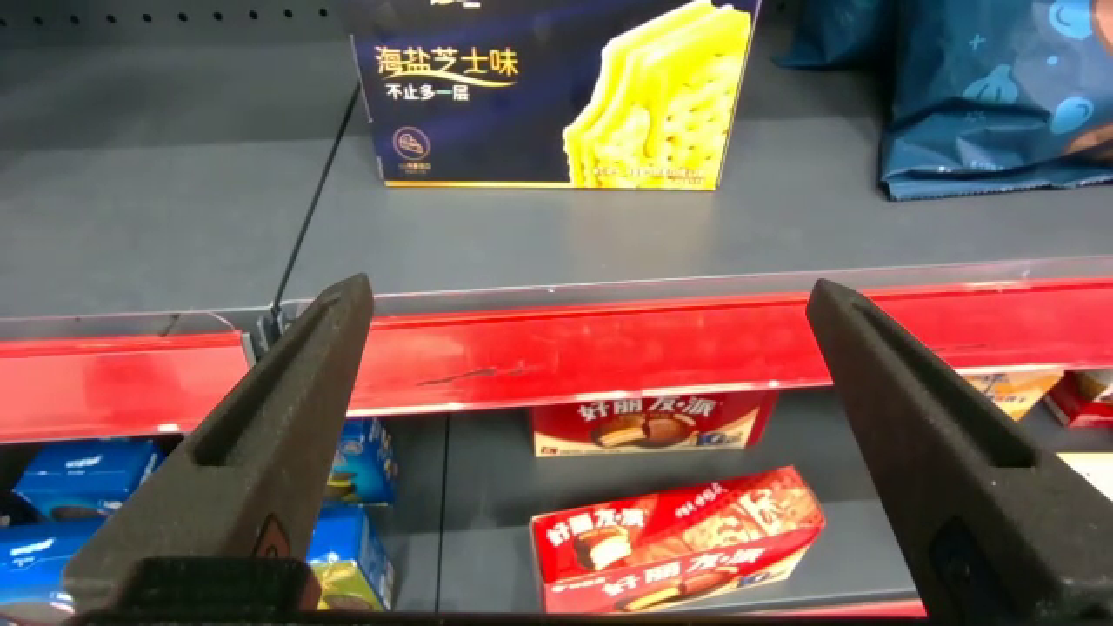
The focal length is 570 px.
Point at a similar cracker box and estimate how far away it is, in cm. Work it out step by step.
Position in the image: (539, 93)
Edge pixels: (364, 94), (736, 94)
Size in pixels = 736 - 364 = 372 px
True size: about 15.4 cm
Distance = focal length * true size / size in pixels = 570 * 15.4 / 372 = 23.6 cm
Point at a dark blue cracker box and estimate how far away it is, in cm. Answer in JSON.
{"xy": [82, 475], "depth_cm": 48.8}
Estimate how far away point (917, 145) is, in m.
0.26
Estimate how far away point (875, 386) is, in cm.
9.8
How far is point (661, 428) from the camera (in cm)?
60.5
